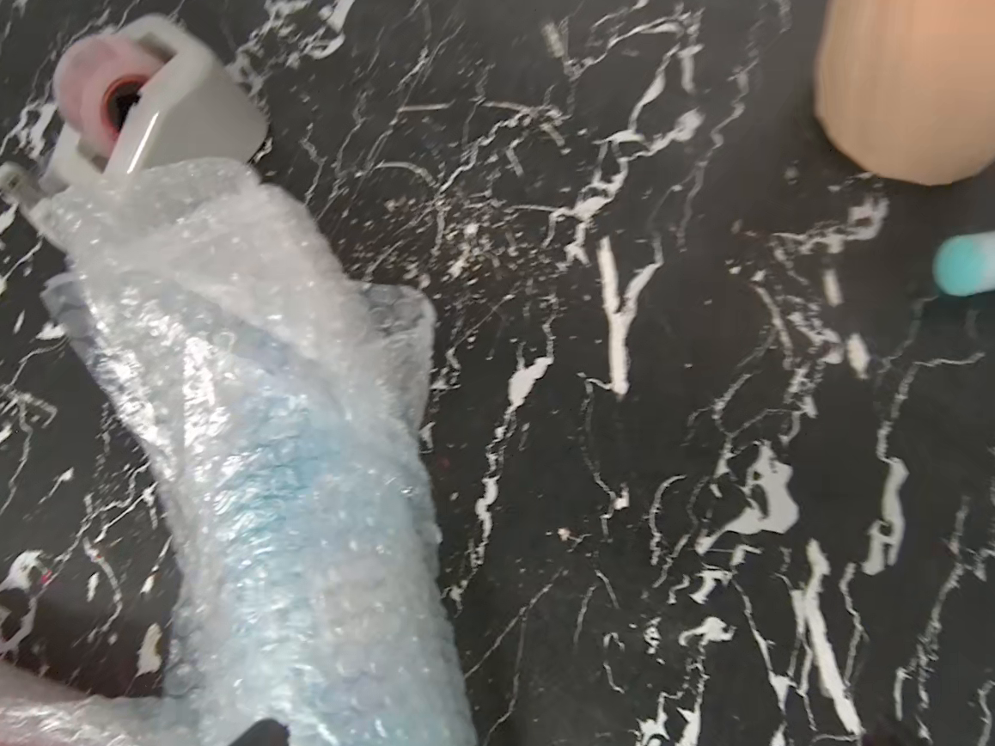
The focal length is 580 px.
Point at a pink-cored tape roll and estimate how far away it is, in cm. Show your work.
Location: (100, 73)
Endpoints: (73, 126), (125, 38)
Apparent size = sqrt((125 - 73)**2 + (126 - 38)**2) = 102 px
Physical size ~ 4.5 cm
Depth = focal length * physical size / apparent size = 580 * 4.5 / 102 = 25.6 cm
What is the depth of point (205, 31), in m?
0.348
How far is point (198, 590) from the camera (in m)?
0.206
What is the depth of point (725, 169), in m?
0.316
